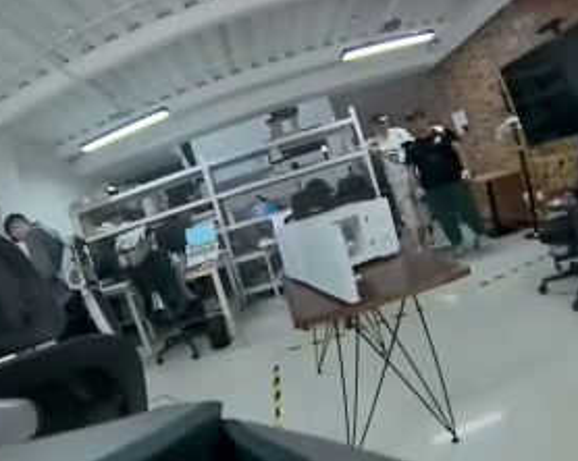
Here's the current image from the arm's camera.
Operator: Distance of the microwave seen at x=319, y=256 from the lens? Reply in plain English.
Robot: Close to 1.09 m.
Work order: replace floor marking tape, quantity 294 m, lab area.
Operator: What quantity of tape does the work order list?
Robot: It lists 294 m of floor marking tape.
Operator: Tell me how far into the scene pixel x=333, y=1 sits, measured from the camera. Reply in plain English.
Robot: 2.93 m or so.
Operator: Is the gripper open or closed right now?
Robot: I can't tell, since no gripper jaws are clearly visible in this view.
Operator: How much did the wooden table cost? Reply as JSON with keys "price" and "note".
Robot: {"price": null, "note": "can't tell the price from a photo"}
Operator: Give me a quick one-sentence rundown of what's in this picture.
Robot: A tilted view of a workshop or lab with a white microwave-like appliance, its door open, on a wooden table with thin metal legs, plus metal shelving, desks, office chairs and several people in the background.
Operator: What is the distance between pixel x=48, y=75 and the microwave seen at x=319, y=256, measured point to point? Reply in plain English.
Robot: Just about 2.90 m.
